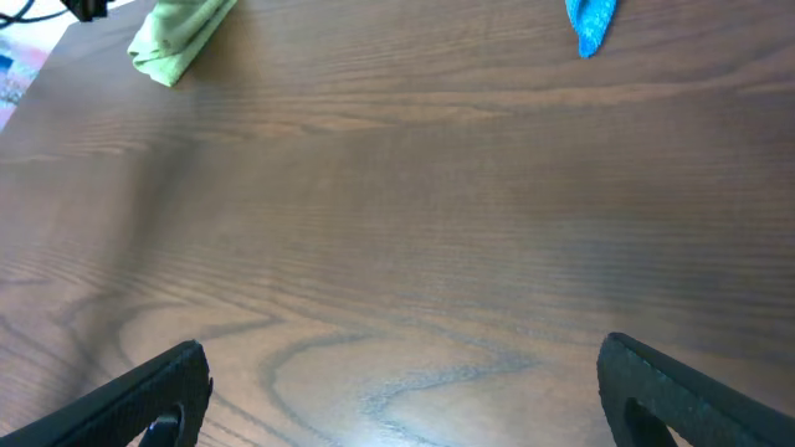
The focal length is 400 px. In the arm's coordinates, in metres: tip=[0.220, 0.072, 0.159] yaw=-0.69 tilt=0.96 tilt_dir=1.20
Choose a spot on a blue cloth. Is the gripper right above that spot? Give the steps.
Blue cloth: pixel (586, 19)
Going straight down, the gripper lands at: (511, 401)
Gap right in the image ≈ 0.089 m
Gap up in the image ≈ 0.256 m
Image right, in the arm's axes = (cos(yaw), sin(yaw)) = (cos(-0.69), sin(-0.69)) = (0.771, -0.637)
Image up, in the arm's axes = (-sin(yaw), cos(yaw)) = (0.637, 0.771)
Move = gap right × image right + gap up × image up = 0.089 × (0.771, -0.637) + 0.256 × (0.637, 0.771) = (0.232, 0.141) m
Target = tip + move = (0.220, 0.072) + (0.232, 0.141) = (0.452, 0.213) m
Distance to move = √(0.232² + 0.141²) = 0.271 m
Lined up (within 0.02 m)? 0.271 ≥ 0.02, so no
